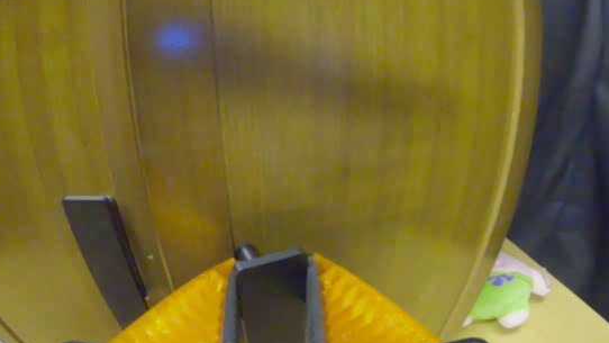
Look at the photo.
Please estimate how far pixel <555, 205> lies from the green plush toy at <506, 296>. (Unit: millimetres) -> Pixel <555, 205> and the green plush toy at <506, 296> sit about 619 mm from each other.
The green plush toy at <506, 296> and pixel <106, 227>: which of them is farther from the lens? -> Of the green plush toy at <506, 296> and pixel <106, 227>, the camera is farther from the green plush toy at <506, 296>.
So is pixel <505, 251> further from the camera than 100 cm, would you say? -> no
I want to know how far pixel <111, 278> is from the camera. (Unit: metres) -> The camera is separated from pixel <111, 278> by 0.206 m.
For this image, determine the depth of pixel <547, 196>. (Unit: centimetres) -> The distance between the lens and pixel <547, 196> is 85.9 cm.
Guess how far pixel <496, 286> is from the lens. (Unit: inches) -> Along the camera's viewing axis, pixel <496, 286> is 18.6 in out.
